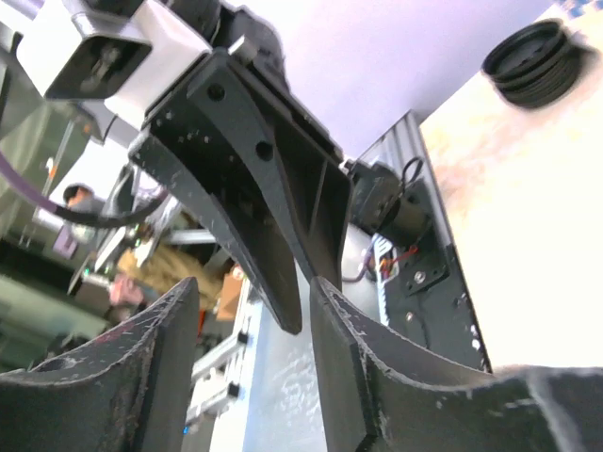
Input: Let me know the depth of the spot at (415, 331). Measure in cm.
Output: 51.8 cm
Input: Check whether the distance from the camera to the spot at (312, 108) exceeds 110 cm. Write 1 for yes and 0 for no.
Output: 0
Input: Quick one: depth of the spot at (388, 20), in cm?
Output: 70.4 cm
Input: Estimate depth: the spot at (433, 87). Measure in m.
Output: 0.783 m
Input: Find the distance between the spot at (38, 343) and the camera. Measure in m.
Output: 4.356 m
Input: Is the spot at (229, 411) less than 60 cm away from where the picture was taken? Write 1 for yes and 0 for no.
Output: 0
